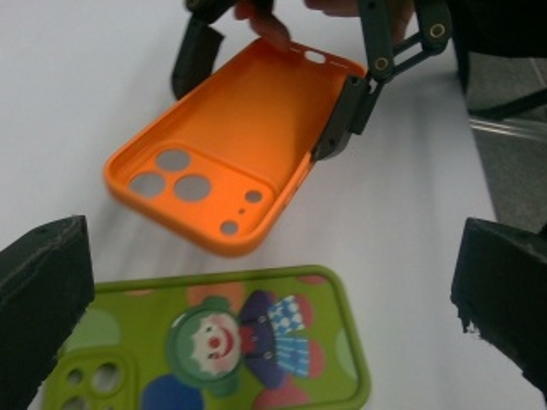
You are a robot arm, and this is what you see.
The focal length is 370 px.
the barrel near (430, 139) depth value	not found
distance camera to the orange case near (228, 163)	17.2 cm
